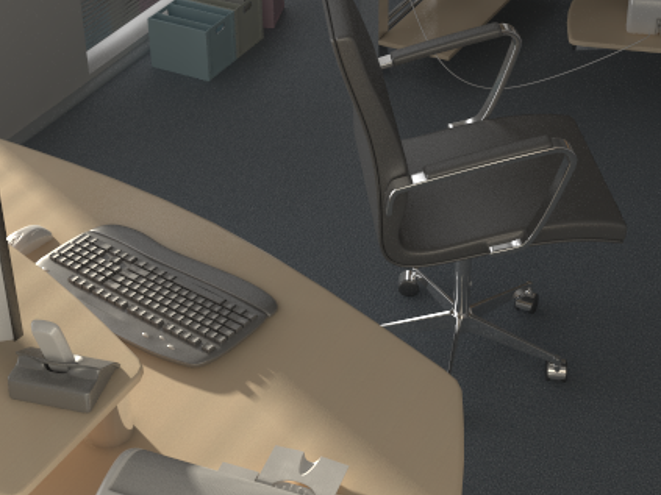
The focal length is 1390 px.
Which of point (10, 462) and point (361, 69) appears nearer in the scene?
point (10, 462)

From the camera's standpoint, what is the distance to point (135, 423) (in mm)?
2349

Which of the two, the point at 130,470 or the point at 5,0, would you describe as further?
the point at 5,0

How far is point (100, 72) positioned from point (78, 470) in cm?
277

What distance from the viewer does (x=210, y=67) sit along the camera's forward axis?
4793 mm

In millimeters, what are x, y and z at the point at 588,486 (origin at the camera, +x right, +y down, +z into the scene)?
(577, 536, 3248)

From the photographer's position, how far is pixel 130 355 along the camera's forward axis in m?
2.25

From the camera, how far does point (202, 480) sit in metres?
2.03

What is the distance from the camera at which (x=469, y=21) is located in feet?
15.9

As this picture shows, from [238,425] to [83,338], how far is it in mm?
299

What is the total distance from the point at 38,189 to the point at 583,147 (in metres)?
1.33

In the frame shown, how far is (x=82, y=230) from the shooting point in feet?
9.22

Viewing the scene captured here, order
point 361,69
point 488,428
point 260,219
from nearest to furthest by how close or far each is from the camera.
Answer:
point 361,69, point 488,428, point 260,219

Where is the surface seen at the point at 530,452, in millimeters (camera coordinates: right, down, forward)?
(462, 474, 3335)

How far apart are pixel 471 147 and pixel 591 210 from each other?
383 millimetres

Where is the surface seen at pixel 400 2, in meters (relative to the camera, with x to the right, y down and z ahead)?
(0.27, -0.94, 5.29)

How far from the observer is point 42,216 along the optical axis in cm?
285

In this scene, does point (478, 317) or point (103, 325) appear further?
point (478, 317)

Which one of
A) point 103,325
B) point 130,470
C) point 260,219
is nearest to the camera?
point 130,470

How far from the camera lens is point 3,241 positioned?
210 cm

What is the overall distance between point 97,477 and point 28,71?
2.48 metres

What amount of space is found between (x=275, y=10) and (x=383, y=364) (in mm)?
2899

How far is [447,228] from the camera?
320cm
